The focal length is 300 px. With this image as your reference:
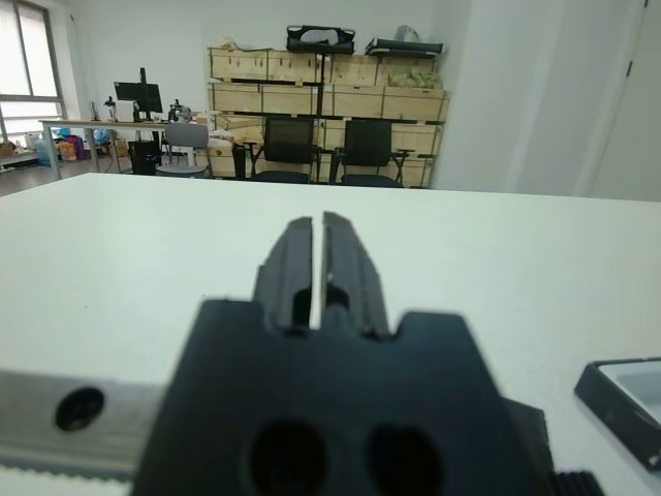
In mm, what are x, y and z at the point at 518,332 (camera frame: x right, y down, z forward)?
(147, 59, 216)

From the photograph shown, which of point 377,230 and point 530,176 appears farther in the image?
point 530,176

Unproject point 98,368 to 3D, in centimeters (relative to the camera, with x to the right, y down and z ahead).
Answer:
(-11.9, 6.6, 16.8)

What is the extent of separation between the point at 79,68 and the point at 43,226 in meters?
4.31

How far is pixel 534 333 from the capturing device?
0.711ft

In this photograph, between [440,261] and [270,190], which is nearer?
[440,261]

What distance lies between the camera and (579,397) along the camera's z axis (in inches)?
6.26

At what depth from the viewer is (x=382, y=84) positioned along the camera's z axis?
2.72 meters

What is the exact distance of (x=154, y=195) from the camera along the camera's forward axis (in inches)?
21.45

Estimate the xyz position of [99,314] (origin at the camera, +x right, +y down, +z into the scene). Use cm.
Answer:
(-15.1, 4.6, 21.5)

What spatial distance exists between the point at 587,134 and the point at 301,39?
2.45 meters

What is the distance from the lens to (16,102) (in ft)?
11.01

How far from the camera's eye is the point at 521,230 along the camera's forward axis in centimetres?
45.8

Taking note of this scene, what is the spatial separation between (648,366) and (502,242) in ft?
0.88

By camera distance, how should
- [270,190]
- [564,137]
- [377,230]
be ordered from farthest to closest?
1. [564,137]
2. [270,190]
3. [377,230]

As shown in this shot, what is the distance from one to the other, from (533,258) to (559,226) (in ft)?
0.66

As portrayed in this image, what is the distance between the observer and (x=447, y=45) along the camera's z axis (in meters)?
2.64

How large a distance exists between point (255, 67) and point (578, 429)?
9.949ft

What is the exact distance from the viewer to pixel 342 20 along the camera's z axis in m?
2.90

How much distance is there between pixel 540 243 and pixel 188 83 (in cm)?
374.9

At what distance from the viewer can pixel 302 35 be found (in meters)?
2.54

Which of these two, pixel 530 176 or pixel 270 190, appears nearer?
pixel 270 190

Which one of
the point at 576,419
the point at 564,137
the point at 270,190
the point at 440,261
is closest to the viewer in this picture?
the point at 576,419
